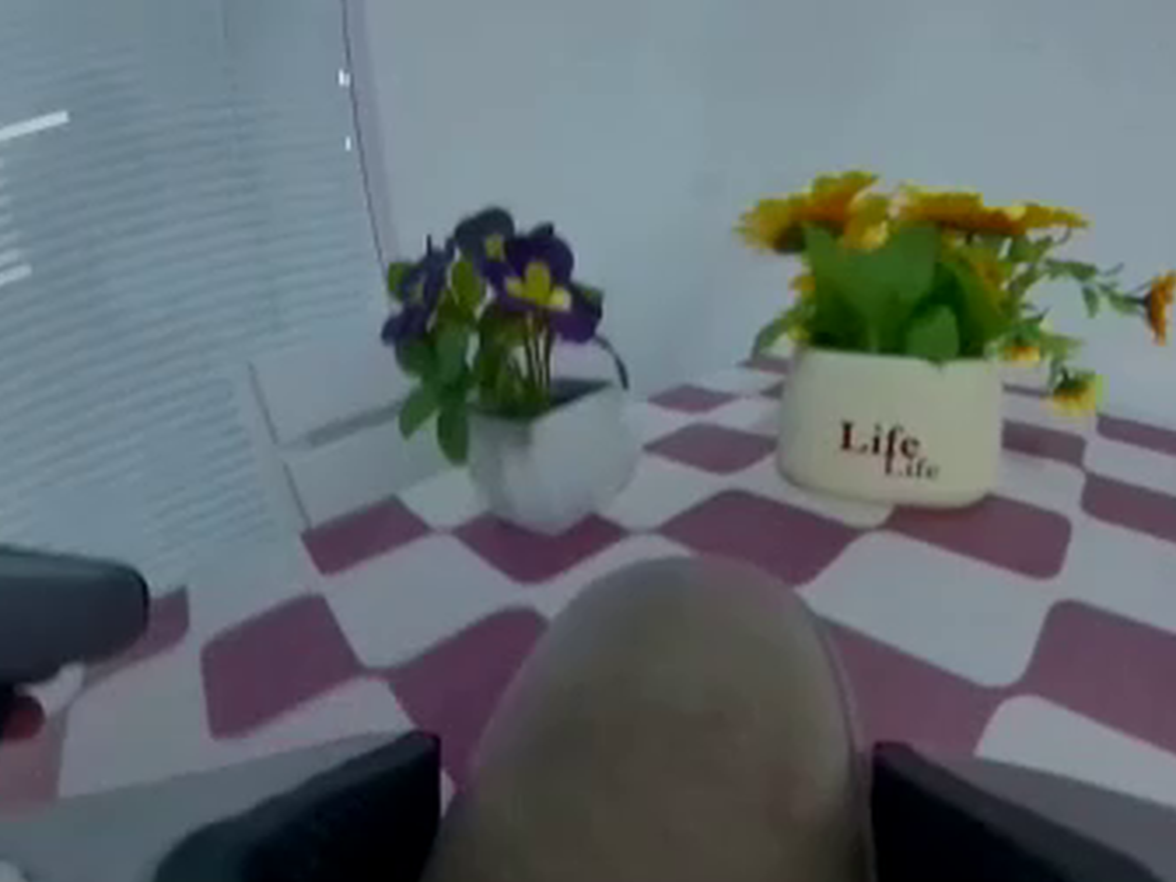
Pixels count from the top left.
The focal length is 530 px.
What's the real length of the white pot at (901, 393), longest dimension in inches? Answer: About 4.3 inches.
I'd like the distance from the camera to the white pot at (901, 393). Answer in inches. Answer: Around 8.9 inches.
